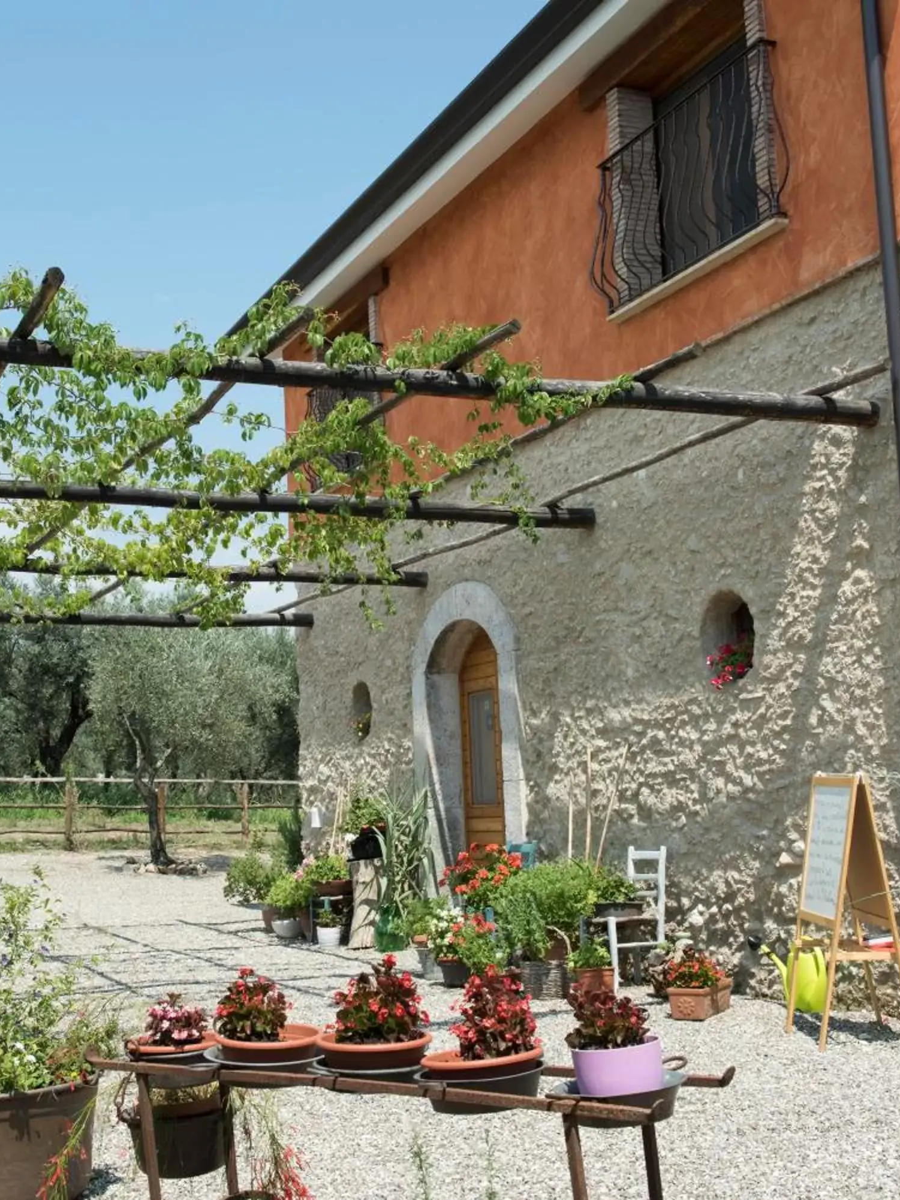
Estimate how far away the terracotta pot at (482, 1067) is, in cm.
296.9
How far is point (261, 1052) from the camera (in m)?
3.271
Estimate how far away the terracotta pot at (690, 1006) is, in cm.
632.8
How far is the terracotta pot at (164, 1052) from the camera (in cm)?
338.9
